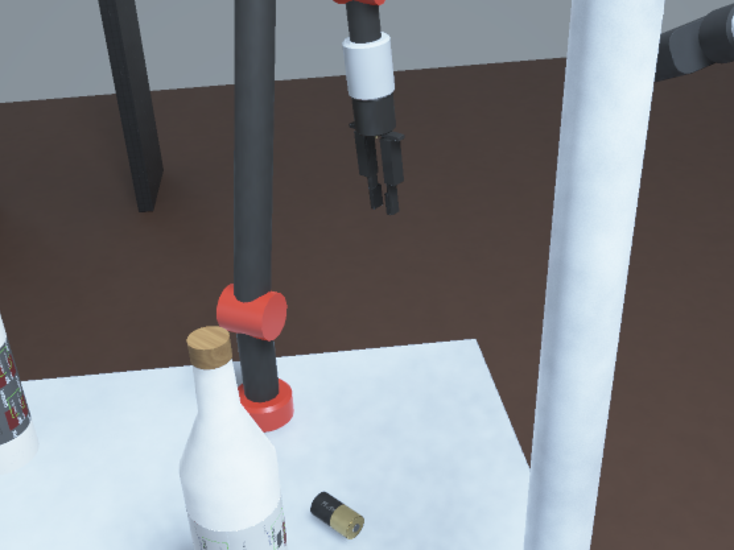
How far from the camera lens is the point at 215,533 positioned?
630 mm

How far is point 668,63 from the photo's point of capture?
74.9 centimetres

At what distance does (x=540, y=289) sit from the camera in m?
2.815

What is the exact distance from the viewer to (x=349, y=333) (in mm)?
2626

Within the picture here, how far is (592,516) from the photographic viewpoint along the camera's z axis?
1.723 ft

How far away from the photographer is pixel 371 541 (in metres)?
0.811

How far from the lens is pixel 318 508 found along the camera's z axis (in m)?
0.823

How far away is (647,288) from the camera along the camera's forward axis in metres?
2.797

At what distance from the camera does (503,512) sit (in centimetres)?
83.9
